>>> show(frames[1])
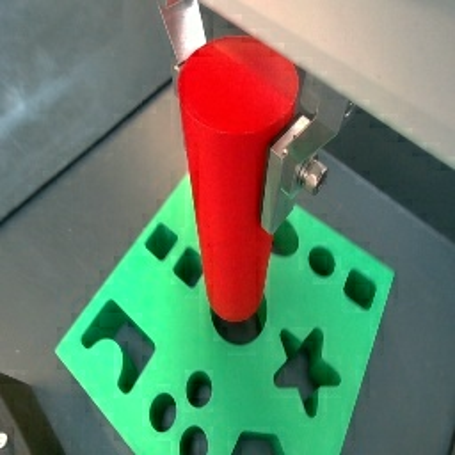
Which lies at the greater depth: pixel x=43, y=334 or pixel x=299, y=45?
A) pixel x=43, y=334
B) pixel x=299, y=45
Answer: A
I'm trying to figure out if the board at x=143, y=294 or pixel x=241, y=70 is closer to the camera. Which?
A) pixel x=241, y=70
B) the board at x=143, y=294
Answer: A
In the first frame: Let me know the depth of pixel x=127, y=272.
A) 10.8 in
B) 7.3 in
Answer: A
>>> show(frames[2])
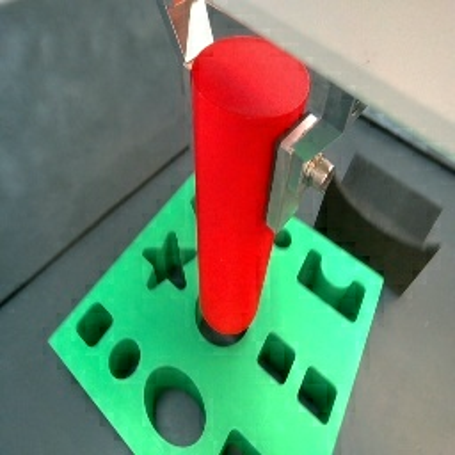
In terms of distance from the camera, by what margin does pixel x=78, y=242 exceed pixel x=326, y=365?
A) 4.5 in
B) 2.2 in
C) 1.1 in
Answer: A
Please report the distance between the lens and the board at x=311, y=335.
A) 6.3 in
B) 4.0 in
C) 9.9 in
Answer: C
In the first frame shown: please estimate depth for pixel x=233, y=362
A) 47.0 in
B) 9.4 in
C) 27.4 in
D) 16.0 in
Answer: B
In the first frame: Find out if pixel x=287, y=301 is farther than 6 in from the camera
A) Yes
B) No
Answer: A
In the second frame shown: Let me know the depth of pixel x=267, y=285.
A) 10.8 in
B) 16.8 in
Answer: A
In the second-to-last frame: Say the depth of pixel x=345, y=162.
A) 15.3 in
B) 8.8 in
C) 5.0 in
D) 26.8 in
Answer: A
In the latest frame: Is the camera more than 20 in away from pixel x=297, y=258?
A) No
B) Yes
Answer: A
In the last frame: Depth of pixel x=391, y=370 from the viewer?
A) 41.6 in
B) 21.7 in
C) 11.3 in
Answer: C
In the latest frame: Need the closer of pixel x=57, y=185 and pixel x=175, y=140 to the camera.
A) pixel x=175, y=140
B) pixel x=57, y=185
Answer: B
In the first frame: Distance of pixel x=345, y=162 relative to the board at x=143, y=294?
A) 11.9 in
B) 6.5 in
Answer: A
